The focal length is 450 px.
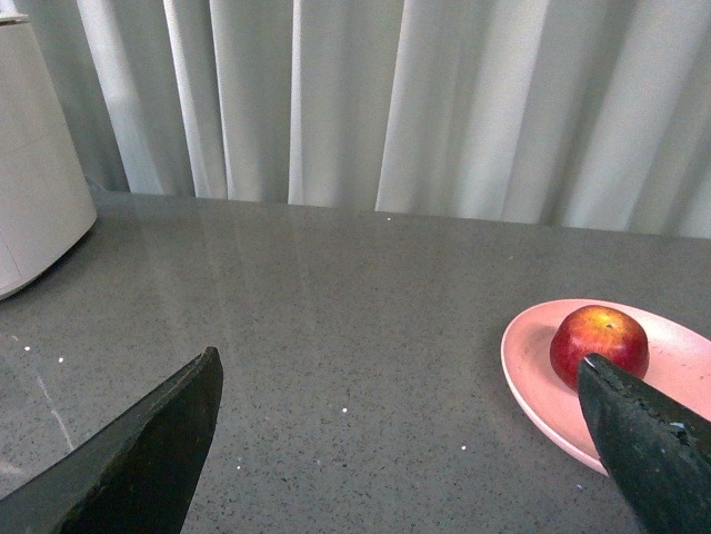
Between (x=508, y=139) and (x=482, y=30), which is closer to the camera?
(x=482, y=30)

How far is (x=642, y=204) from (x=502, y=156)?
0.23 meters

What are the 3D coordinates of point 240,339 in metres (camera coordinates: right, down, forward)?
(-0.121, 0.070, 0.469)

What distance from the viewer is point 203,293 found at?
1.781 ft

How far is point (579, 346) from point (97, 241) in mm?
648

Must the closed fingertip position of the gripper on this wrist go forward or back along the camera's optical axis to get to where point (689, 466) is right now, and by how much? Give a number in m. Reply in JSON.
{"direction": "back", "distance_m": 0.032}

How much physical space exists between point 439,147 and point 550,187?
18.2 cm

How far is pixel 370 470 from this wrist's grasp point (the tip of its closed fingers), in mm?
271

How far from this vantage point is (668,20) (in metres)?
0.53

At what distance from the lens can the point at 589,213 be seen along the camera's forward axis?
682 mm

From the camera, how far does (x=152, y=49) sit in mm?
667

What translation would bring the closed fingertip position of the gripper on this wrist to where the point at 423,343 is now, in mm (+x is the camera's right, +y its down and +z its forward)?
(63, 51, 361)

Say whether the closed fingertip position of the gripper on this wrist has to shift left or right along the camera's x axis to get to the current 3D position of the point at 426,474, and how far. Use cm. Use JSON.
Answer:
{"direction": "right", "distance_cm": 4.6}

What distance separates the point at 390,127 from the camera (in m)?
0.64

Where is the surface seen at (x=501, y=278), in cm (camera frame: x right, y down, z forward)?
(18.8, 0.7, 56.8)

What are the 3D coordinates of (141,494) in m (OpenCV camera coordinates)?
(-0.034, 0.036, 0.071)

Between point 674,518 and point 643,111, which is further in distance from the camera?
point 643,111

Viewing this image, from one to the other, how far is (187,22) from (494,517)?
0.68m

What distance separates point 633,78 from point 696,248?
0.27 metres

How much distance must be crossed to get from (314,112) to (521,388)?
473mm

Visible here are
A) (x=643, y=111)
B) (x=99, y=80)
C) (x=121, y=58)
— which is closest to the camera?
(x=643, y=111)

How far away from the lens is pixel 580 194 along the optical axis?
675mm

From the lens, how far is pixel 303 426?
0.37m

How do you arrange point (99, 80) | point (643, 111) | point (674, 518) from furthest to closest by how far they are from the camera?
point (99, 80) > point (643, 111) > point (674, 518)

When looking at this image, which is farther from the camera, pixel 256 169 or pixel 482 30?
pixel 256 169

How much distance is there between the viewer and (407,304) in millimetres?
523

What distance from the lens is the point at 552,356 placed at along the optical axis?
0.41 meters
